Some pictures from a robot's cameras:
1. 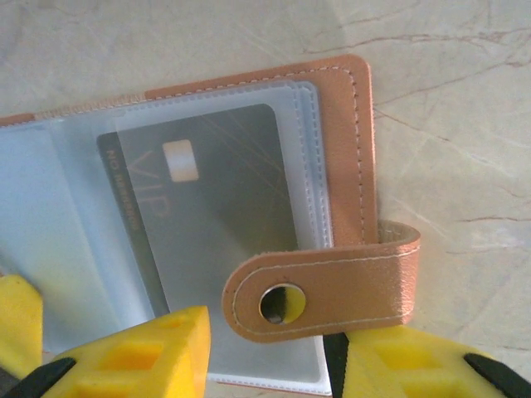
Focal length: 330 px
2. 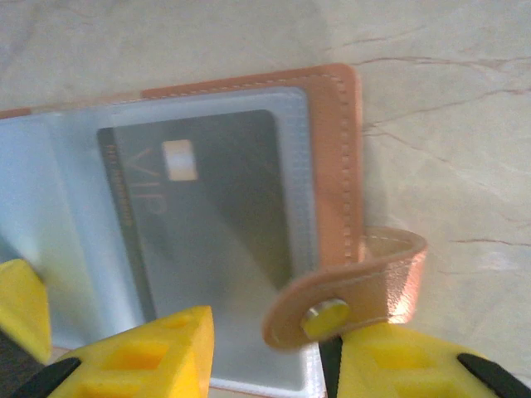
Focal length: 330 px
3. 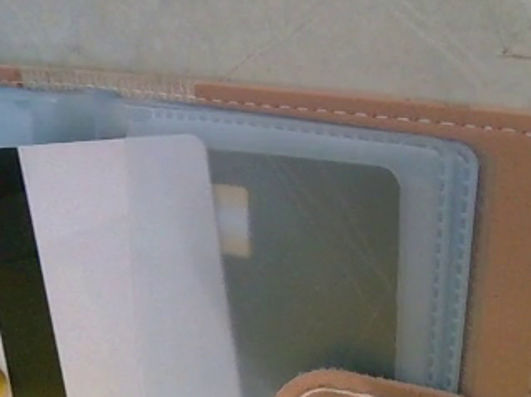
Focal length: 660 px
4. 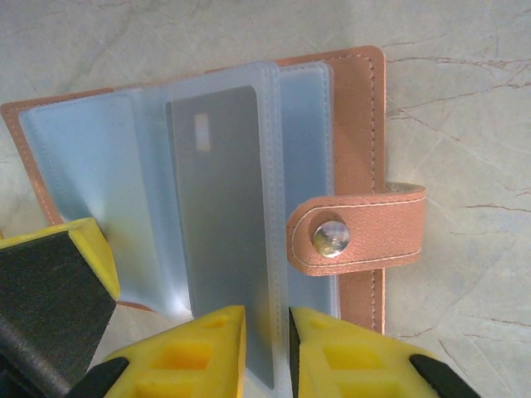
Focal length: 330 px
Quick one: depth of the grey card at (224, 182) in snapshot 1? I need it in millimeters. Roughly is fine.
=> 88 millimetres
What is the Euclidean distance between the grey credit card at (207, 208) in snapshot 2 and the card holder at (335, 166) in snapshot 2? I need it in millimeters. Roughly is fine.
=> 39 millimetres
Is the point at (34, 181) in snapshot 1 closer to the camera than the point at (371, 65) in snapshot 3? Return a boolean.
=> False
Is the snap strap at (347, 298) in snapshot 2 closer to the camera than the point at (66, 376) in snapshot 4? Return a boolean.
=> True
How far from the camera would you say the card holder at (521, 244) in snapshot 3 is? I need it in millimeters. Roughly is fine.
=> 77 millimetres
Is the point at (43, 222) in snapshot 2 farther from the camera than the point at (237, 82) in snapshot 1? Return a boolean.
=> True
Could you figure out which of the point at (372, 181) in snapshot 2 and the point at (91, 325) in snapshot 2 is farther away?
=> The point at (91, 325) in snapshot 2
